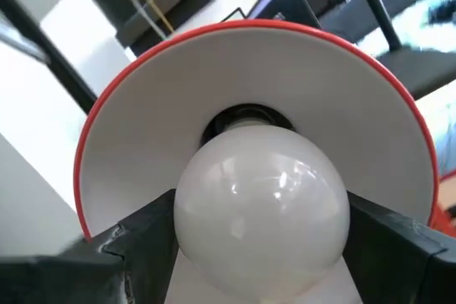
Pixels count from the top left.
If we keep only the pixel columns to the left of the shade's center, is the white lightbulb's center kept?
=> no
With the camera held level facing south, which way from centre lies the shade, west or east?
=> east
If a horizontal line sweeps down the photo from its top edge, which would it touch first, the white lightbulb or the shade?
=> the shade
